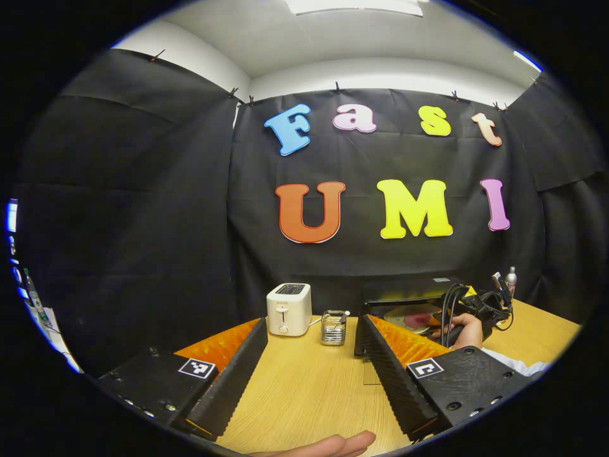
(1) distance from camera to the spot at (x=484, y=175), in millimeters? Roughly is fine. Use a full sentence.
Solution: The spot at (x=484, y=175) lies at roughly 659 millimeters from the camera.
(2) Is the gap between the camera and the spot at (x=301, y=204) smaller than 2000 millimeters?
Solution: Yes
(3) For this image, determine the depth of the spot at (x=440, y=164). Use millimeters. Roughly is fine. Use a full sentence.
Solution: In this image, the depth of the spot at (x=440, y=164) is roughly 756 millimeters.
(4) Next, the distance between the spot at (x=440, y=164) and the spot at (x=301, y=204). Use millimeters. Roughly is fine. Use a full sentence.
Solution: The distance separating the spot at (x=440, y=164) and the spot at (x=301, y=204) is roughly 700 millimeters.
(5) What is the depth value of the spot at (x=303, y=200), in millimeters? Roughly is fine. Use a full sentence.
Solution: Relative to the camera, the spot at (x=303, y=200) sits at a depth of 877 millimeters.
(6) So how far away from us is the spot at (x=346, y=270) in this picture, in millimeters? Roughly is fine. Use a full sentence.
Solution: Relative to the camera, the spot at (x=346, y=270) sits at a depth of 789 millimeters.
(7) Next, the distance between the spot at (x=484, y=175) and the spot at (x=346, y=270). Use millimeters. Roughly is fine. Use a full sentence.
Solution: A string stretched from the spot at (x=484, y=175) to the spot at (x=346, y=270) would measure 862 millimeters.
